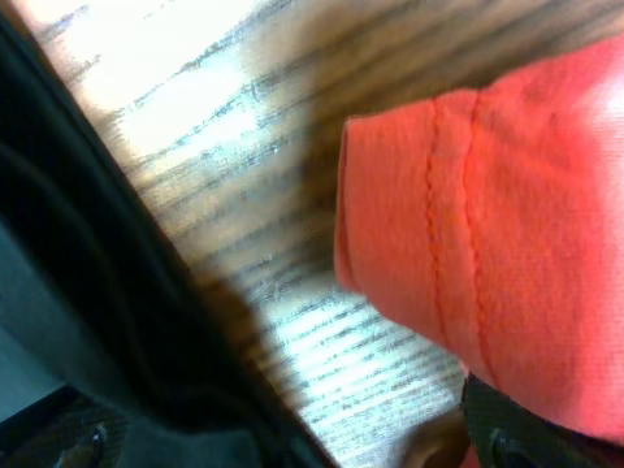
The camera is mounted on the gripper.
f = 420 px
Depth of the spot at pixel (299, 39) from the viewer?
That's 6.9 centimeters.
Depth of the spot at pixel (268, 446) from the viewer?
That's 10.6 centimeters.
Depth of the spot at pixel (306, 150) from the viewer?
That's 7.7 centimeters.
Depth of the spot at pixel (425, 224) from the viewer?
That's 6.4 centimeters.
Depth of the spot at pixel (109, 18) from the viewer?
That's 6.8 centimeters.
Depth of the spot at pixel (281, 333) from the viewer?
That's 9.3 centimeters.
